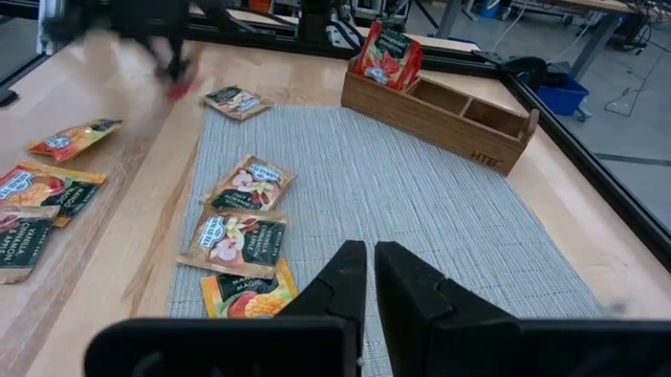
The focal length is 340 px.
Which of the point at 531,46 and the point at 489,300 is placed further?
the point at 531,46

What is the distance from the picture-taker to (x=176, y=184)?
0.324 metres

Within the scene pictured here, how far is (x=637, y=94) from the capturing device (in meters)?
3.041

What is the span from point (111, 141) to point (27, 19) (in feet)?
1.212

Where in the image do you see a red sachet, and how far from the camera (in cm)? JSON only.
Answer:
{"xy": [387, 51], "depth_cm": 44.1}

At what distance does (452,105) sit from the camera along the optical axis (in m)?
0.464

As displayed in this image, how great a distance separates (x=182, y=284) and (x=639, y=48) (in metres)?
5.028

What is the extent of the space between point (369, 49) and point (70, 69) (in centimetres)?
39.7

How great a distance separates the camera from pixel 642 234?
36.4 cm

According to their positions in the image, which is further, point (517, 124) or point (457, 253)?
point (517, 124)

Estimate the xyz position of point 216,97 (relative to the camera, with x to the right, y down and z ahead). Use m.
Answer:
(-0.160, -0.119, 0.440)

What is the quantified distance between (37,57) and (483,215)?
0.606m

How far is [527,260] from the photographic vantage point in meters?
0.320

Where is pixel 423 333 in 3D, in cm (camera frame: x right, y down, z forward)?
(1.6, 2.7, 6.3)

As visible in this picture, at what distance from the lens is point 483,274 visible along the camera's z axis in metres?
0.300

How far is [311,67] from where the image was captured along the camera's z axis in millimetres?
559

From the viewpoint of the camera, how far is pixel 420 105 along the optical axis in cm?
42.8
